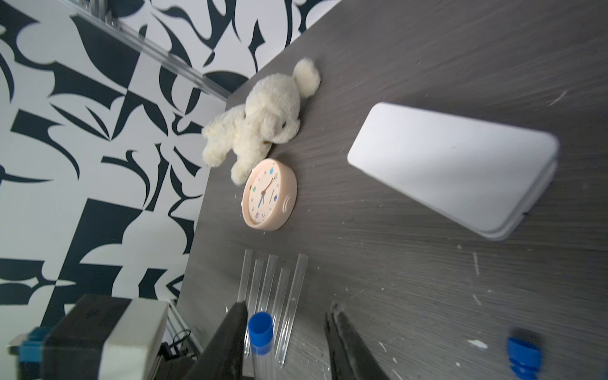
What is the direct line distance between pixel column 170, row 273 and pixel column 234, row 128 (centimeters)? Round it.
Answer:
55 cm
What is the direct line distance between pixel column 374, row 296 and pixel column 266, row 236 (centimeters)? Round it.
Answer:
22 cm
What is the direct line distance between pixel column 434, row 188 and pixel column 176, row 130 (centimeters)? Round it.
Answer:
79 cm
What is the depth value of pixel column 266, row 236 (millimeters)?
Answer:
410 mm
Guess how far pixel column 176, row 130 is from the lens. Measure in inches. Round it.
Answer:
29 in
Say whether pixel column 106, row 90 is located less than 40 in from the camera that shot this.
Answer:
yes
